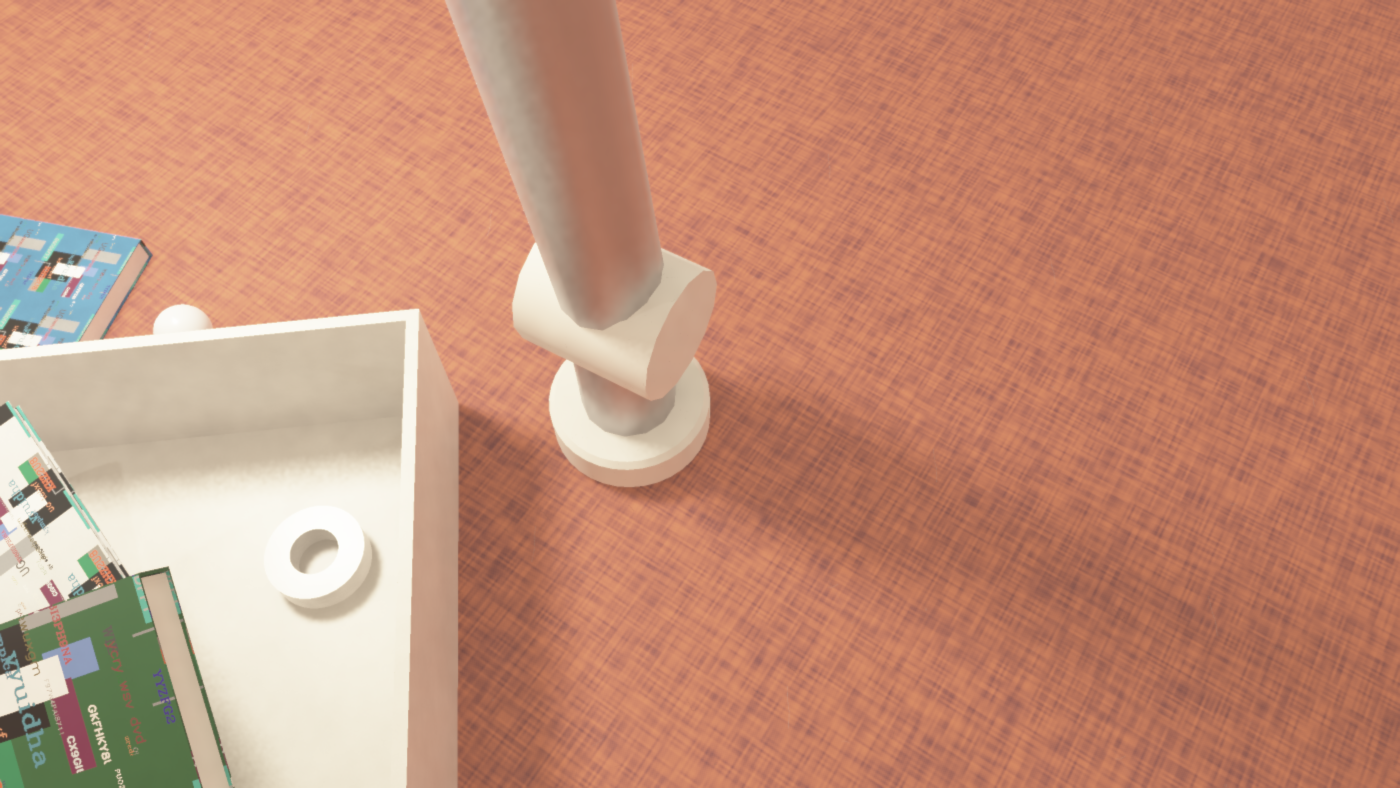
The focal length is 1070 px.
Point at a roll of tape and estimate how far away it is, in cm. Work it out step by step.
Position in the image: (302, 537)
Opposite edges: (281, 593), (355, 520)
Span in pixels = √((355 − 281)² + (593 − 520)²) = 104 px
True span ≈ 6.4 cm
Distance from the camera = focal length × true span ÷ span in pixels = 1070 × 6.4 ÷ 104 = 65.8 cm
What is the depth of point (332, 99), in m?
0.932
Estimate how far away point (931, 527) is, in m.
0.723
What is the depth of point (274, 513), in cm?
73.2
